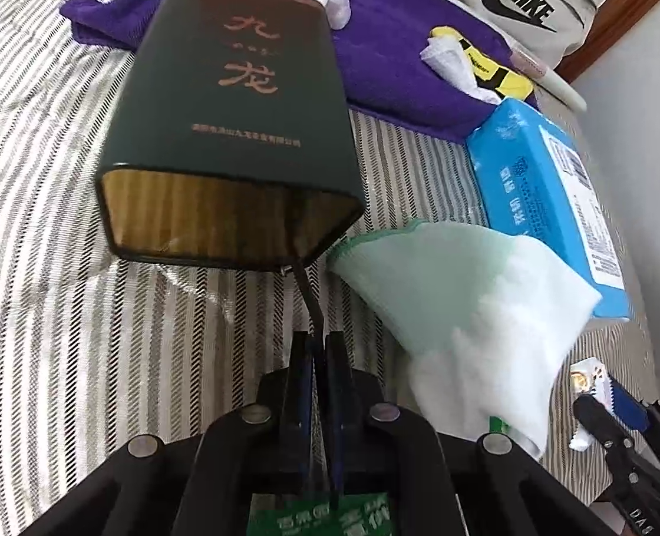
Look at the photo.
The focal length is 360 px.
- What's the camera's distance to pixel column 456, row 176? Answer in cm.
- around 23.6 cm
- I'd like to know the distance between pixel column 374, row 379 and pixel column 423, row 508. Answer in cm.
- around 4.6 cm
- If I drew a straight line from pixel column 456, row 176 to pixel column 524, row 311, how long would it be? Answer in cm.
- around 12.6 cm
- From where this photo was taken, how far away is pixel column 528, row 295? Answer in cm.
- around 14.2 cm
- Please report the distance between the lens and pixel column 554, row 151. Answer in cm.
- around 20.1 cm
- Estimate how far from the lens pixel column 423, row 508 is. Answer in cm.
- around 5.3 cm
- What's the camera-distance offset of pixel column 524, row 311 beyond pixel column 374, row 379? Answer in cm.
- around 4.4 cm
